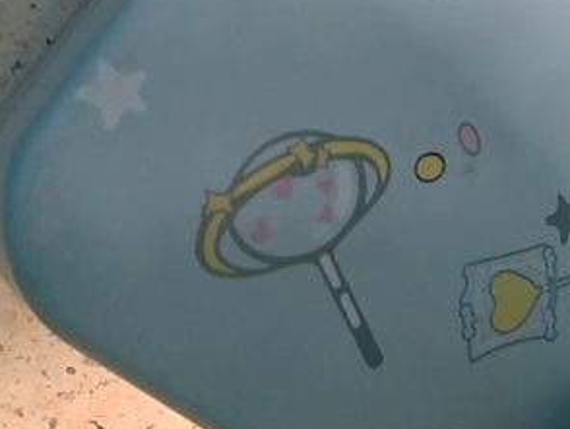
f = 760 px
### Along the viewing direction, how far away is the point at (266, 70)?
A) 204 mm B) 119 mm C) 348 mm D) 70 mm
D) 70 mm

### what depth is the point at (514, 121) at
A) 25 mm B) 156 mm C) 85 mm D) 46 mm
C) 85 mm

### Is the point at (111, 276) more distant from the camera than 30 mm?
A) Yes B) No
A) Yes

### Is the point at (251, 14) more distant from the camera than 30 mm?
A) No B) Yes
B) Yes

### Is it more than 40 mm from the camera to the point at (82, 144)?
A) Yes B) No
A) Yes

